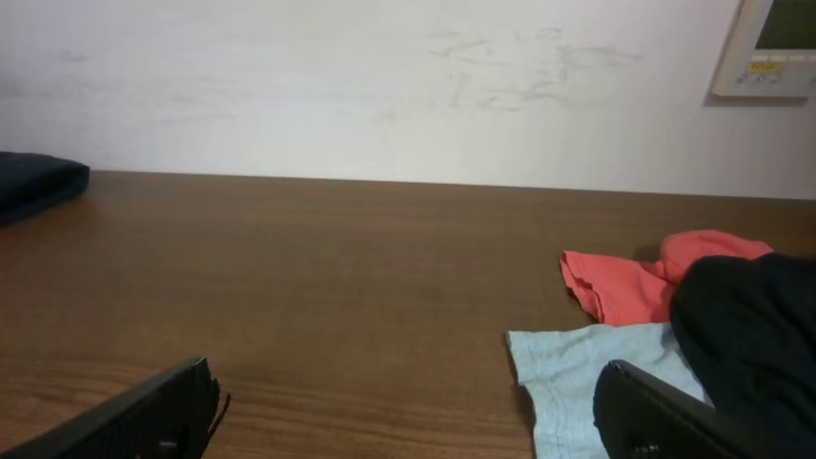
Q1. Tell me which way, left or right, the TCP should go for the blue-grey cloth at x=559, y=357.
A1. The answer is right.

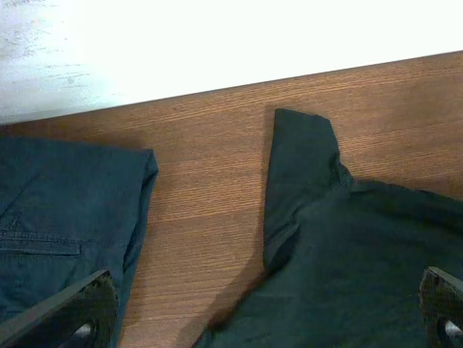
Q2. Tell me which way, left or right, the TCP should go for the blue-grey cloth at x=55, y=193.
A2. The answer is left.

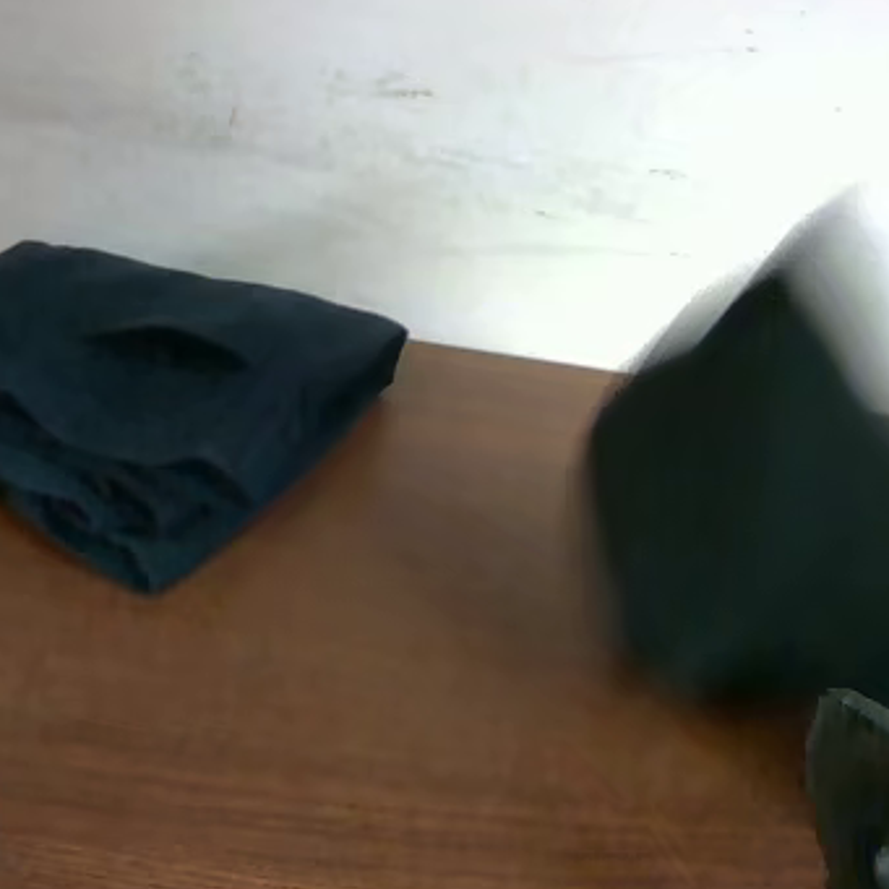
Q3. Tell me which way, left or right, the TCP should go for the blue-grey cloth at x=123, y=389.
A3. The answer is left.

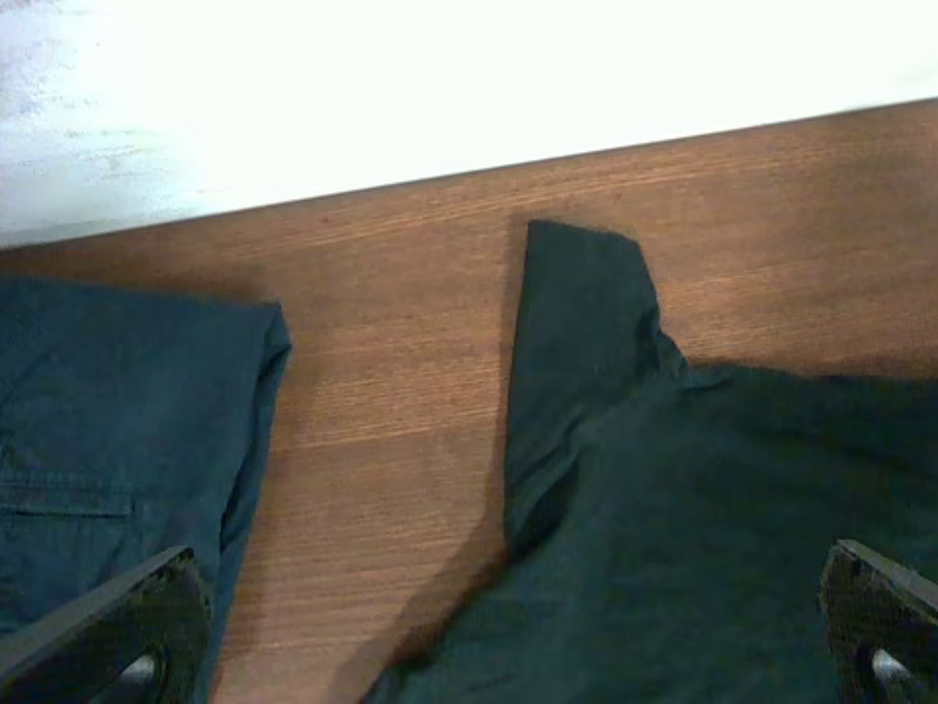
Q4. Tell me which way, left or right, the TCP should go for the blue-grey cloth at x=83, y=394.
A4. The answer is left.

